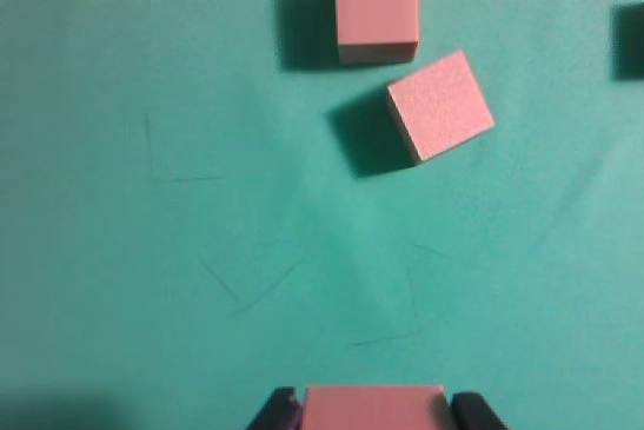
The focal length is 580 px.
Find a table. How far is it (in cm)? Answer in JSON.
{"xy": [143, 296], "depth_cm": 24.1}
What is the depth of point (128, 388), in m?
0.24
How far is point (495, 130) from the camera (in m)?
0.24
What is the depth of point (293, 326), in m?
0.24
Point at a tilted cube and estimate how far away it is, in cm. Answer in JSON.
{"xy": [442, 105], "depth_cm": 20.8}
